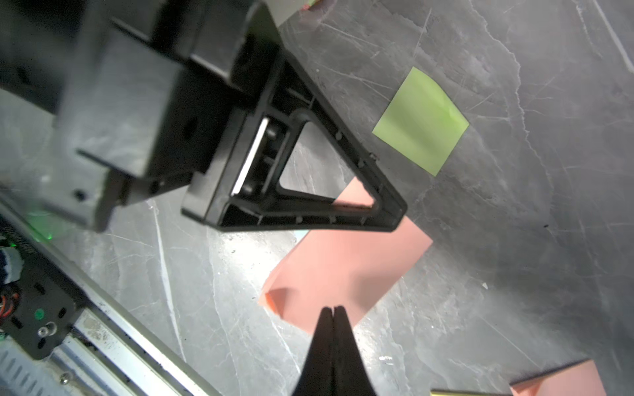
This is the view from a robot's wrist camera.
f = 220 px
Of the surface at (108, 323) and the surface at (296, 280), nearest the camera position is the surface at (296, 280).
Of the surface at (504, 268) and the surface at (272, 199), nearest the camera position is the surface at (272, 199).
Of the surface at (554, 145) and the surface at (272, 124), nearest the camera position is the surface at (272, 124).
Looking through the camera, the surface at (123, 292) is about 0.235 m away.
